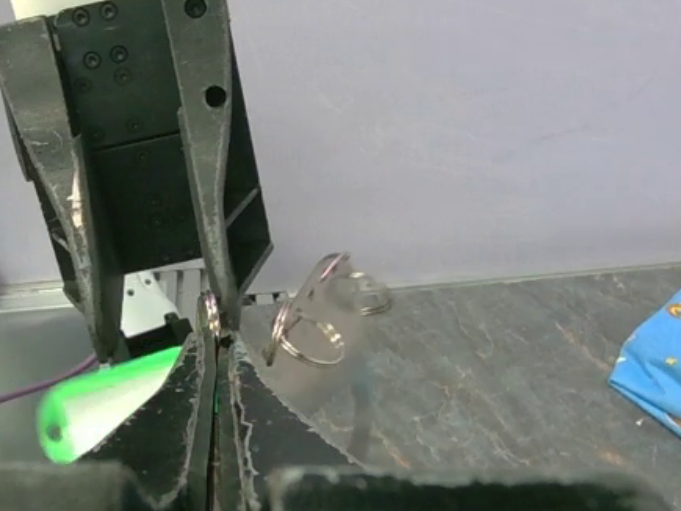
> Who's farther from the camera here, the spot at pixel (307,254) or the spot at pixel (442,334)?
spot at pixel (307,254)
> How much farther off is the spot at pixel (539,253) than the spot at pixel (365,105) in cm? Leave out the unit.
15.3
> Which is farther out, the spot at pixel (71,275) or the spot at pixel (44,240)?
spot at pixel (44,240)
